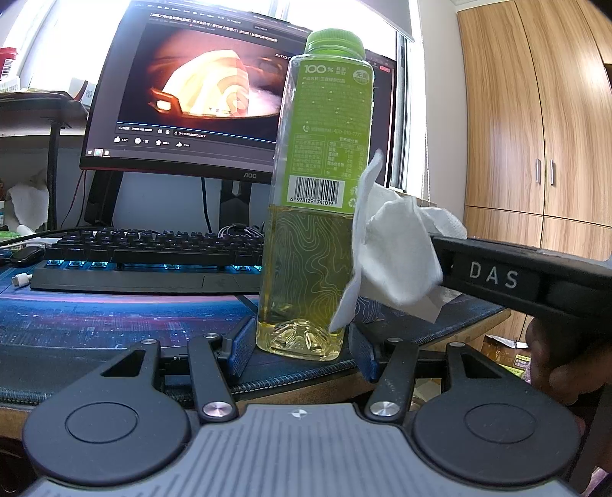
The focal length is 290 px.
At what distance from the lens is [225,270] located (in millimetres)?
262

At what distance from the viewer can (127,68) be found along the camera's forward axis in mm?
320

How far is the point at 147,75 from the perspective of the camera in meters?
0.342

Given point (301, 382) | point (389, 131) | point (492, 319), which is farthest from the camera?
point (389, 131)

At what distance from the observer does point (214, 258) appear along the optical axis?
25.7 centimetres

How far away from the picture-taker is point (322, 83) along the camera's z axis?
0.413ft

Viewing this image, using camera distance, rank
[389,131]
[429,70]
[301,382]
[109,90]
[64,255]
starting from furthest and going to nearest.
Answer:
1. [429,70]
2. [389,131]
3. [109,90]
4. [64,255]
5. [301,382]

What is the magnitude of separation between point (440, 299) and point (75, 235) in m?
0.333

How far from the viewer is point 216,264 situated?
25.9 cm

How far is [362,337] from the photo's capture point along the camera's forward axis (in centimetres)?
11.2

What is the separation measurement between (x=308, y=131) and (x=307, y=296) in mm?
82

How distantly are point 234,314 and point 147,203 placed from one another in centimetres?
41.6

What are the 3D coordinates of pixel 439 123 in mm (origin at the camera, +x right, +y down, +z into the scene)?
(578, -554, 990)

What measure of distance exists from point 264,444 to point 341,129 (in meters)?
0.133

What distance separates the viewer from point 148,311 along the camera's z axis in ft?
0.579

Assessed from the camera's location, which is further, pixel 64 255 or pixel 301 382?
pixel 64 255

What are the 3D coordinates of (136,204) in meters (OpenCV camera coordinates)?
(-0.319, -0.103, 0.486)

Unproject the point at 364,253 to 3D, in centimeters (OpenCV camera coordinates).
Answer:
(2.8, -0.1, 12.3)

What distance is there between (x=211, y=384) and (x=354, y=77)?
147mm

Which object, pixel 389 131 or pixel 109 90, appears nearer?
pixel 109 90

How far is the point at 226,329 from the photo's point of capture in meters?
0.174

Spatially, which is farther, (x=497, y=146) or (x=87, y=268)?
(x=497, y=146)

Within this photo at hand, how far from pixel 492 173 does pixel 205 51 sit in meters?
1.213
